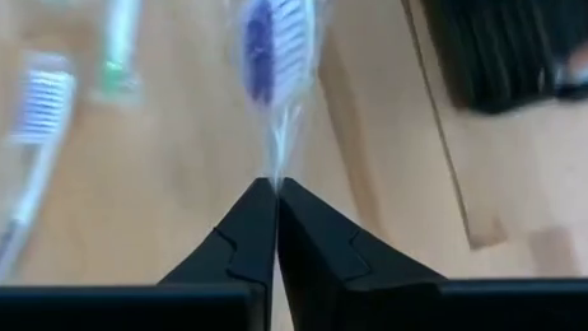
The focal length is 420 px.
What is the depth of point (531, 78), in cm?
16.8
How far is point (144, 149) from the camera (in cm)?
19.1
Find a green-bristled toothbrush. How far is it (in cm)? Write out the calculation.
Location: (119, 79)
Opposite edges: (108, 0), (141, 2)
Size in the image = sqrt((141 - 108)^2 + (2 - 0)^2) = 33 px
True size ≈ 1.5 cm
Depth = focal length * true size / size in the image = 420 * 1.5 / 33 = 19.1 cm
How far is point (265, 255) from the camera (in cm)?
6.6
